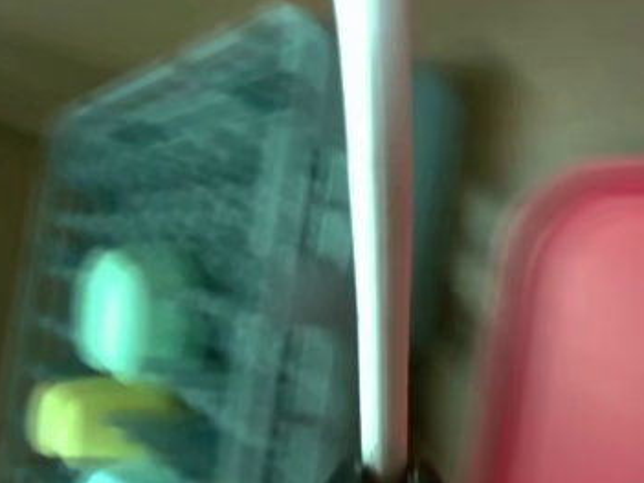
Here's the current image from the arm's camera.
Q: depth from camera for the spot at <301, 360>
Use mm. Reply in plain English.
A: The range from the camera to the spot at <301, 360> is 312 millimetres.
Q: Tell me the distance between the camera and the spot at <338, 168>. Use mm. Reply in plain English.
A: The camera is separated from the spot at <338, 168> by 318 millimetres.
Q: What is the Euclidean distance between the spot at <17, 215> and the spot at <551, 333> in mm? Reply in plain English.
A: The distance separating the spot at <17, 215> and the spot at <551, 333> is roughly 752 millimetres.
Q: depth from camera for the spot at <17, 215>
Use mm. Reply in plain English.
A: In this image, the depth of the spot at <17, 215> is roughly 823 millimetres.
